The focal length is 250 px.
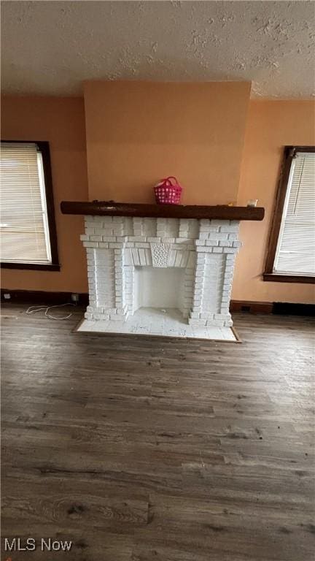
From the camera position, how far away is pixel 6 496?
3.65 ft

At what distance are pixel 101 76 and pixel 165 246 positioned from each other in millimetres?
1571

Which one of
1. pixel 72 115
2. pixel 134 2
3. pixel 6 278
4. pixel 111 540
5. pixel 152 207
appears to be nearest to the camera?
pixel 111 540

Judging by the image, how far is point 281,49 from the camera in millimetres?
1690

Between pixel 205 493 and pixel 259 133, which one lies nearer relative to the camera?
pixel 205 493

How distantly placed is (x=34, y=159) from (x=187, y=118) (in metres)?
1.75

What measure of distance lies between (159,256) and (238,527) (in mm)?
2006

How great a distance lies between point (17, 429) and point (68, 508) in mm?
573

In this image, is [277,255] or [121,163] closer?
[121,163]

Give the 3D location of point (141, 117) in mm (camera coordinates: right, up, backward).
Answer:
(-151, 1505, -2275)

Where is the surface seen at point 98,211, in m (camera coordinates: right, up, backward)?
(-0.55, 0.64, -2.29)

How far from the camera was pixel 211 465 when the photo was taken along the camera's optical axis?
1.27 m

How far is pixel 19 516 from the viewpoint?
1043 mm

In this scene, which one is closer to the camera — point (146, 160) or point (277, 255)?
point (146, 160)

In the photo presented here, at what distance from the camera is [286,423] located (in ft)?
5.06

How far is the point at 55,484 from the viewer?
1.16 meters

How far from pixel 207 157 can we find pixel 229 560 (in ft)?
8.67

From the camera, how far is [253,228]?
113 inches

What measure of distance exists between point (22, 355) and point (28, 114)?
2.51 meters

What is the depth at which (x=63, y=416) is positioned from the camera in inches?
59.9

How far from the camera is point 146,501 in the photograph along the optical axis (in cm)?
110

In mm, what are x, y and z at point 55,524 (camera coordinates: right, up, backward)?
(-423, -1003, -1017)

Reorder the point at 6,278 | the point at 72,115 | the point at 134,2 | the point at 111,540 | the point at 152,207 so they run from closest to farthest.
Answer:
the point at 111,540 < the point at 134,2 < the point at 152,207 < the point at 72,115 < the point at 6,278
